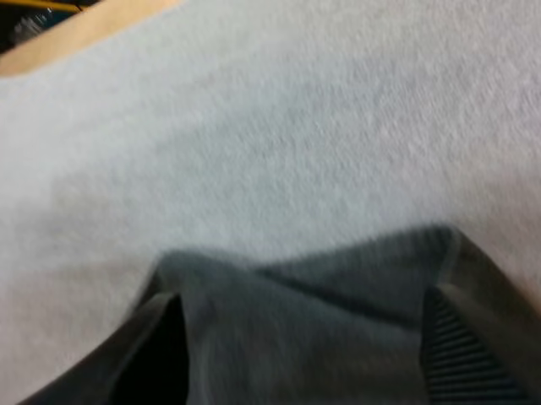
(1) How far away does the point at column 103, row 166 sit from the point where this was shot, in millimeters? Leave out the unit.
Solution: 471
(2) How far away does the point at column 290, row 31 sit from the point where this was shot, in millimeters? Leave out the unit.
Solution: 379
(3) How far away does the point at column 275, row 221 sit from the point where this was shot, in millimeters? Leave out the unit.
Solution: 346
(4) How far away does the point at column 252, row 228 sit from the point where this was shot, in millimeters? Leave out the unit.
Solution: 354
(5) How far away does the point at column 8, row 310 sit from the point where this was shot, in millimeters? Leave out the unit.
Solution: 492
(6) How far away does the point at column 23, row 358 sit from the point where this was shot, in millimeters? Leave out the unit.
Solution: 463
